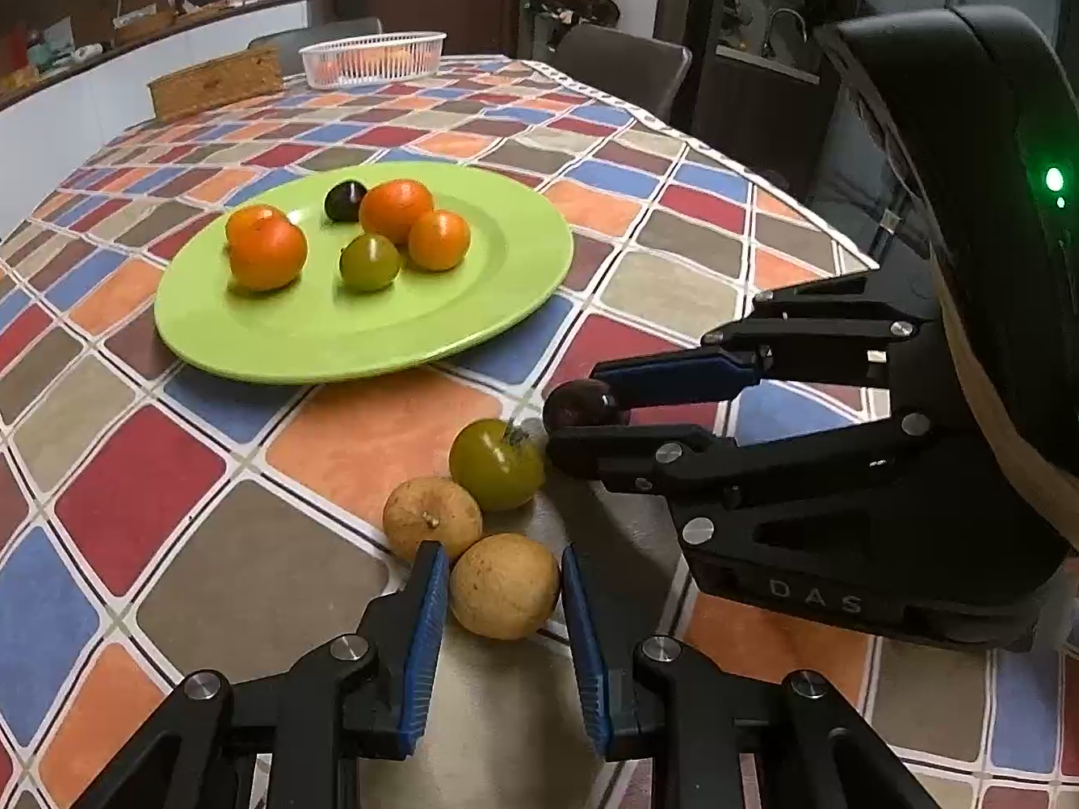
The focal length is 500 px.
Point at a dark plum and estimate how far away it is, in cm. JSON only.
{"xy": [579, 404], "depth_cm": 15.7}
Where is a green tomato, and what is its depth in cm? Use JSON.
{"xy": [496, 465], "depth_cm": 14.0}
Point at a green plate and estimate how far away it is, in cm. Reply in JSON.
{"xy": [349, 334], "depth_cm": 19.9}
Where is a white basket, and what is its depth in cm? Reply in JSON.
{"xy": [373, 56], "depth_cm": 58.1}
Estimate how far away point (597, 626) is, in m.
0.085
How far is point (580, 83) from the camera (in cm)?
64.4
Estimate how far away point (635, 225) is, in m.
0.295
